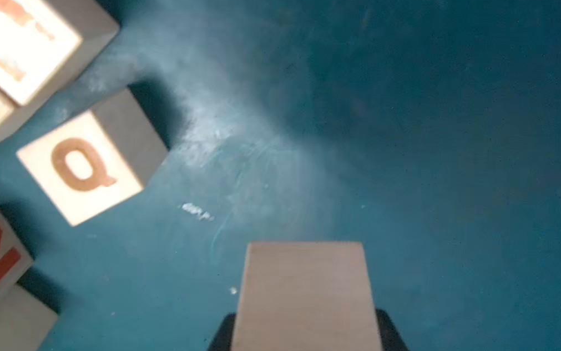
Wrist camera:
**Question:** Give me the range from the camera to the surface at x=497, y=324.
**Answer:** 19.3 cm

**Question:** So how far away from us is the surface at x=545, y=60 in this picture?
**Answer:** 14.2 cm

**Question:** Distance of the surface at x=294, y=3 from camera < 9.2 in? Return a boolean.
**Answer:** True

